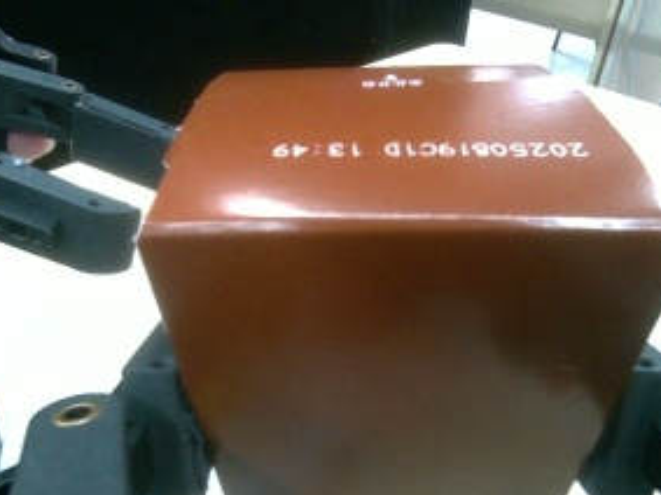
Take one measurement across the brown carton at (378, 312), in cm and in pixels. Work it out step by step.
Actual size ≈ 5.8 cm
Endpoints: (162, 312), (659, 312)
Size in the image = 659 - 162 = 497 px
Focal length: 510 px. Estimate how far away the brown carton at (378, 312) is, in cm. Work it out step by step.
Depth = focal length * actual size / size in the image = 510 * 5.8 / 497 = 6.0 cm
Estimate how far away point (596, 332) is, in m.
0.060
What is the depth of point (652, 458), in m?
0.072
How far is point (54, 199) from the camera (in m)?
0.134
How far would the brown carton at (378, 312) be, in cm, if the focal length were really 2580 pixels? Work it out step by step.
Depth = focal length * actual size / size in the image = 2580 * 5.8 / 497 = 30.1 cm
